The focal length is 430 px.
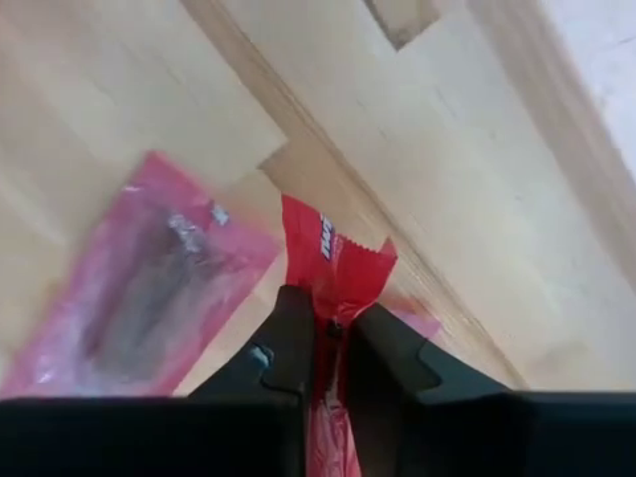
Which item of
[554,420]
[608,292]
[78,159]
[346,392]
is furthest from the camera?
[608,292]

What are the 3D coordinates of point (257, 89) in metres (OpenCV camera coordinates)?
(-0.019, -0.047, 0.135)

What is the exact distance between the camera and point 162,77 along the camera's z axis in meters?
0.131

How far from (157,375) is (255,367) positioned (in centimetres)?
11.0

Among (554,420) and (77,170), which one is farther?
(77,170)

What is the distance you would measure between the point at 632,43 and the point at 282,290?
13.8cm

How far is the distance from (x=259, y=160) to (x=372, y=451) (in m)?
0.096

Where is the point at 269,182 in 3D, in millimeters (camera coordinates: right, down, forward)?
(-17, -19, 145)

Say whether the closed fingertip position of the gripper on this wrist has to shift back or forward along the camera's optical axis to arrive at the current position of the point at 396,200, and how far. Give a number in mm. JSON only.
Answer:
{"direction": "forward", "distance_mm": 42}

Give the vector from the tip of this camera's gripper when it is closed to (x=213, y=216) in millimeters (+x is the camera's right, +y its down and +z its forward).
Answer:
(-39, -25, 37)

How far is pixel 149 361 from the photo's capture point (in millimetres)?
155

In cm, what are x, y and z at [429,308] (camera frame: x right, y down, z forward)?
(4.2, 2.6, 16.6)

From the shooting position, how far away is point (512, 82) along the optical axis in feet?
0.468

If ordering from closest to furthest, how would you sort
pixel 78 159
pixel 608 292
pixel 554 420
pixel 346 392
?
pixel 554 420, pixel 346 392, pixel 78 159, pixel 608 292

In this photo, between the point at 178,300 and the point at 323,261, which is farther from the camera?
the point at 178,300

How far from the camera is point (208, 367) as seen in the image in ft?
0.529

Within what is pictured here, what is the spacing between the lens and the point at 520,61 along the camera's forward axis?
0.141 m

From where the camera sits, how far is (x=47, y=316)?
0.152 metres

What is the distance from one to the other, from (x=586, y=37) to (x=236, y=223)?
128mm

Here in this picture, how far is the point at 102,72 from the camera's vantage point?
0.129 m

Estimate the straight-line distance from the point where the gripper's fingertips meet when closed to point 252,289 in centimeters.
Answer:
5.2

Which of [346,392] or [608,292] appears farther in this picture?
[608,292]

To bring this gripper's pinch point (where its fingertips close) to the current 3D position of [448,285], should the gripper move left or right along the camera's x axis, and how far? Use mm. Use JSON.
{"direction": "right", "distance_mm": 45}

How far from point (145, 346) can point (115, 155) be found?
6.9 centimetres

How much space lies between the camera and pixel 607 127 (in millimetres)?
151

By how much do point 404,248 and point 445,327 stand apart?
0.125 ft

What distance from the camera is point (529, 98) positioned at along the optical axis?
5.70 inches
